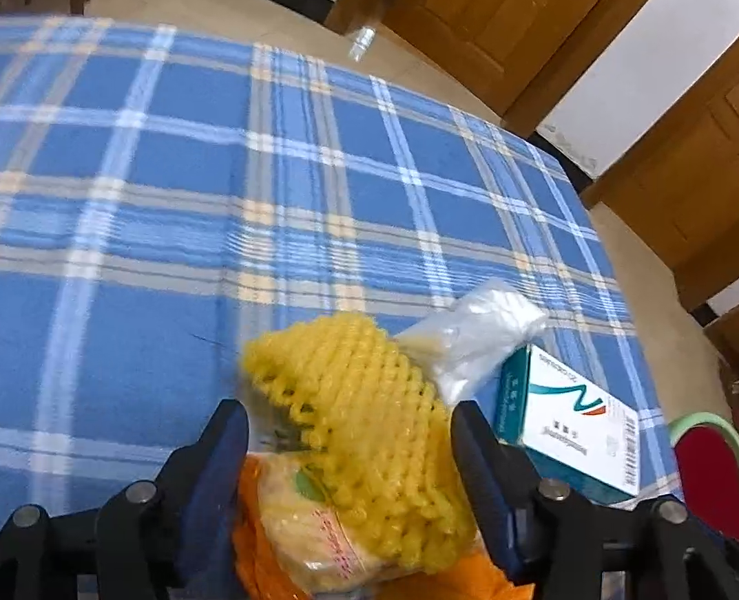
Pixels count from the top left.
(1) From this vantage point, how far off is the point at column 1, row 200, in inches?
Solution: It's roughly 4.6 inches from the lens.
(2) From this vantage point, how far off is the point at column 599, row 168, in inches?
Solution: It's roughly 62.0 inches from the lens.
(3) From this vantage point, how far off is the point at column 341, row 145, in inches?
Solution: It's roughly 8.7 inches from the lens.
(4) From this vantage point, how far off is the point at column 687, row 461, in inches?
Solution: It's roughly 13.8 inches from the lens.
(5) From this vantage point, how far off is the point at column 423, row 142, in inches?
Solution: It's roughly 10.2 inches from the lens.
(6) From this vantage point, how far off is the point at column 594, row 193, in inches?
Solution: It's roughly 65.5 inches from the lens.
